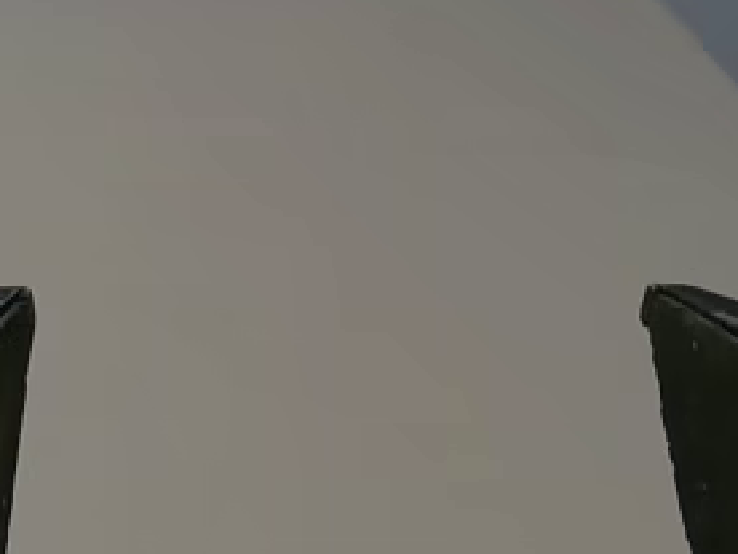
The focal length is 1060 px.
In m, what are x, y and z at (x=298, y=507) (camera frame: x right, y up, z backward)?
(-0.018, -0.057, -0.261)

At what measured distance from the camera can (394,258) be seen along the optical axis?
1.196 feet

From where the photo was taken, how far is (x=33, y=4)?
49.3 cm

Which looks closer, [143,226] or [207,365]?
[207,365]

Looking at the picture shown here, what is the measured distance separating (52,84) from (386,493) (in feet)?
0.807

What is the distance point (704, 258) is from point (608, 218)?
1.50 inches

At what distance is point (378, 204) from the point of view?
0.393 meters

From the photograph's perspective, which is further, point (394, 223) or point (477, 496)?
point (394, 223)

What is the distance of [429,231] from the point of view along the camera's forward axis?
385mm

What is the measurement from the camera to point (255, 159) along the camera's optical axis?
40.4 cm

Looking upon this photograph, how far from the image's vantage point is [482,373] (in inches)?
12.61

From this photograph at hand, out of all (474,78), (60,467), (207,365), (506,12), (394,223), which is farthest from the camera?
(506,12)

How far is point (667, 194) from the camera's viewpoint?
44.7cm

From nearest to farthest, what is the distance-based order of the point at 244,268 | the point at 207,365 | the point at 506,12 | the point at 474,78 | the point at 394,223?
1. the point at 207,365
2. the point at 244,268
3. the point at 394,223
4. the point at 474,78
5. the point at 506,12

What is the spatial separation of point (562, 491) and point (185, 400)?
4.06 inches

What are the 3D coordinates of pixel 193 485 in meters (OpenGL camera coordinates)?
(-0.044, -0.052, -0.259)

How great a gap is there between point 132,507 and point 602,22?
460 millimetres

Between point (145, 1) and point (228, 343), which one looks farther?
point (145, 1)

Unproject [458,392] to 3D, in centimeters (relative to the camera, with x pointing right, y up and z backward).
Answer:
(2.5, -3.3, -31.0)

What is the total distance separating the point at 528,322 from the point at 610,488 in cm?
7.3

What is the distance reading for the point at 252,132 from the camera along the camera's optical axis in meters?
0.423

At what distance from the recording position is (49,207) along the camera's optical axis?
0.349 m

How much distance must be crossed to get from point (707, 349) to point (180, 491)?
17.2 cm
